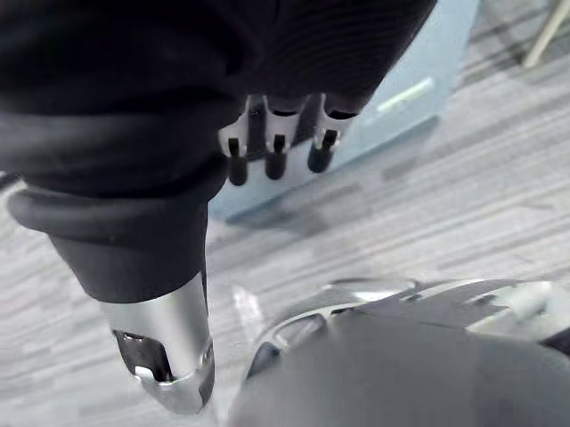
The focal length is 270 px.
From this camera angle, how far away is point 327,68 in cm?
6.7

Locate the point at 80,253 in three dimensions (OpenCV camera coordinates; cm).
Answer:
(-3.9, 0.6, 5.3)

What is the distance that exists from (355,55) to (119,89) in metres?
0.05

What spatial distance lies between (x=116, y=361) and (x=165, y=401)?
34.95 inches

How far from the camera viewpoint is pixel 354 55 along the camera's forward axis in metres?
0.07

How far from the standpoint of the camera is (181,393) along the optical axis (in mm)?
70

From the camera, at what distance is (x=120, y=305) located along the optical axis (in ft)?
0.20

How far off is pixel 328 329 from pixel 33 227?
16.6 centimetres

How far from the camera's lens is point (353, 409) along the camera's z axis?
15.2 cm

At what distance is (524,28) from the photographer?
0.55 meters

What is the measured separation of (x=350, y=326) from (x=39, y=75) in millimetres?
175

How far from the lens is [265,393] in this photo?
7.77 inches

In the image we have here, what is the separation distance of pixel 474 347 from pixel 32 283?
133.3 centimetres

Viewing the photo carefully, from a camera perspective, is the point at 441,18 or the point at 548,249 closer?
the point at 441,18

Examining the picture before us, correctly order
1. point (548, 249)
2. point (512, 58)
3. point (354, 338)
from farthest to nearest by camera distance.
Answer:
point (512, 58) → point (548, 249) → point (354, 338)

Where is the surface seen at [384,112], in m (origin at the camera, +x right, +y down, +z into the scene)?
(0.196, -0.204, 0.499)

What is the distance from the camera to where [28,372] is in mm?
890

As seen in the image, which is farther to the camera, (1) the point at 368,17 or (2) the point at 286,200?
(2) the point at 286,200

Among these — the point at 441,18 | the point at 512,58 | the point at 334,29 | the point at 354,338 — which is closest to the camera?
the point at 334,29

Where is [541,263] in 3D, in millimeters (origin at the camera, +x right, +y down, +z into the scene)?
(462, 72, 469)

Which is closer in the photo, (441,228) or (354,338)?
(354,338)

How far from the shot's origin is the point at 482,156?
53.6cm

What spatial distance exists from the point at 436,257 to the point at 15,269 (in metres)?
1.45
